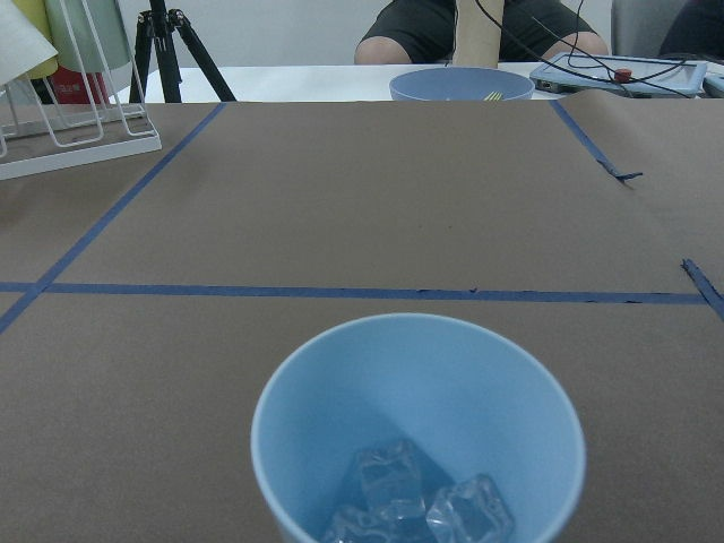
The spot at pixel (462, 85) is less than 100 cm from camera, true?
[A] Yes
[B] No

A

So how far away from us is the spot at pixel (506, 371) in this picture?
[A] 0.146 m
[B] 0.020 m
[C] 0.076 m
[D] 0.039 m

A

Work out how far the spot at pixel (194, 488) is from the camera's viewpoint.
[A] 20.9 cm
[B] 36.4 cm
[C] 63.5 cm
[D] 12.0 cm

A

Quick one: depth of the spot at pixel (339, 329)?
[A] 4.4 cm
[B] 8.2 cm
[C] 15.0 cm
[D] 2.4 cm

C

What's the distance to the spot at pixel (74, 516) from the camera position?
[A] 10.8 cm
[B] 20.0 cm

B

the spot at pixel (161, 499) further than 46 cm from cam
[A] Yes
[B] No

B

